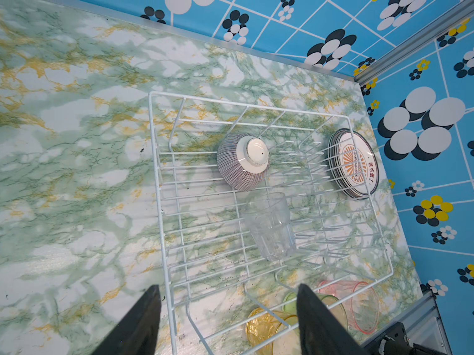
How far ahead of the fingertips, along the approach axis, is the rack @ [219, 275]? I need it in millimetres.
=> 206 mm
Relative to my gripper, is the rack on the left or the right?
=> Left
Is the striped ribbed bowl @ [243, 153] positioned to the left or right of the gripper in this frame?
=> Right
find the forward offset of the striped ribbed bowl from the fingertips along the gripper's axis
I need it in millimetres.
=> 297 mm
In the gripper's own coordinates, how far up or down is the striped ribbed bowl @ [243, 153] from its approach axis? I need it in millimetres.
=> 52 mm down
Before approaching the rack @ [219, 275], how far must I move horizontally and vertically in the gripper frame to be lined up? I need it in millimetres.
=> 11 mm left / 238 mm down
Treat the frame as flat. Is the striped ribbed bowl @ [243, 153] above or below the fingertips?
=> Above
